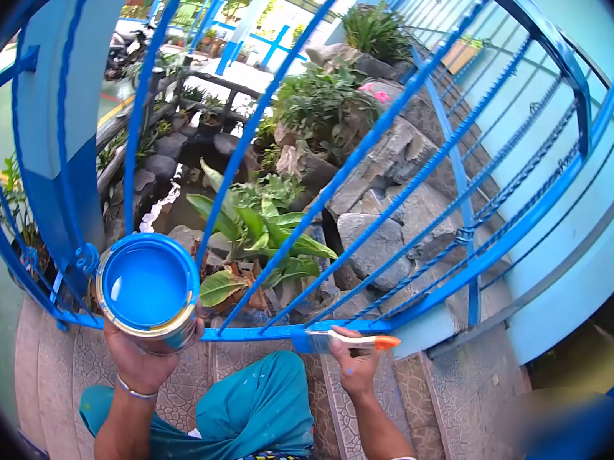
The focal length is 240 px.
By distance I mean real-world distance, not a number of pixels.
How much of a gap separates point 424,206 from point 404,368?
0.609 m

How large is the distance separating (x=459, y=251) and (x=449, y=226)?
222mm

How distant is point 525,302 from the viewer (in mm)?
455

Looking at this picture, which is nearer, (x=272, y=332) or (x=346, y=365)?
(x=346, y=365)

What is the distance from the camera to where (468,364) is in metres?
0.767

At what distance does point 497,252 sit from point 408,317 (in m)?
0.397

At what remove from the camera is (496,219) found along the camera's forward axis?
3.909ft

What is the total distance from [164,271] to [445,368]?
977 mm

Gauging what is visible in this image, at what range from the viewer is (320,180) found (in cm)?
128.7

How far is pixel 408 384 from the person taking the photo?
0.673 m

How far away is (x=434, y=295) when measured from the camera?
696mm

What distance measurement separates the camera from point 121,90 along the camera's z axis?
3.160 meters

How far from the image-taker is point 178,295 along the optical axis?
0.195 m

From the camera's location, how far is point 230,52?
25.251 ft

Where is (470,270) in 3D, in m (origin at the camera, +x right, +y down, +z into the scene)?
(0.537, 0.138, 0.636)

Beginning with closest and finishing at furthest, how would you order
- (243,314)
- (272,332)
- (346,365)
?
(346,365)
(272,332)
(243,314)

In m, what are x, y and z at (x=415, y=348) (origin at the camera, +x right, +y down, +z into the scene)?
(0.397, 0.442, 0.726)

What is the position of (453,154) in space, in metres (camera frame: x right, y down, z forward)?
(0.592, -0.302, 0.782)

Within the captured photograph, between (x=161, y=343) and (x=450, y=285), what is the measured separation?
0.789 metres

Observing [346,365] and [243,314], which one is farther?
[243,314]

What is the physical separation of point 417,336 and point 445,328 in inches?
4.76

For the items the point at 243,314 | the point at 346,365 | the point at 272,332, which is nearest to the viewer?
the point at 346,365
